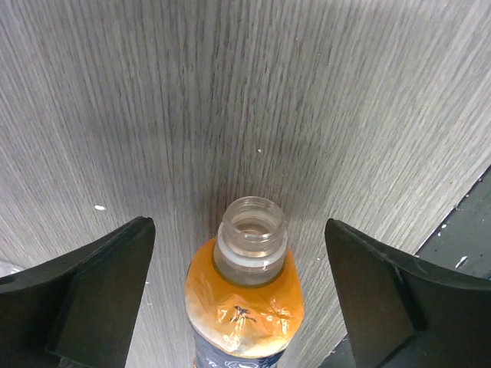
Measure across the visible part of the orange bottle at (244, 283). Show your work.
Physical span ≈ 5.3 cm
Edge pixels: (186, 289), (298, 278)
Span in the image = √((298 - 186)² + (289 - 278)²) = 113 px
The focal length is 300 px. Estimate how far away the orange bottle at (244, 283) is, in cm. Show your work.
Distance = focal length × physical span / span in the image = 300 × 5.3 / 113 = 14.1 cm
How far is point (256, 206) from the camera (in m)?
0.148
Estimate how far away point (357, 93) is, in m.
0.116
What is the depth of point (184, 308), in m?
0.248
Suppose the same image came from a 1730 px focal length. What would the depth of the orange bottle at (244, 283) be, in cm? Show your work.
Distance = focal length × physical span / span in the image = 1730 × 5.3 / 113 = 81.1 cm
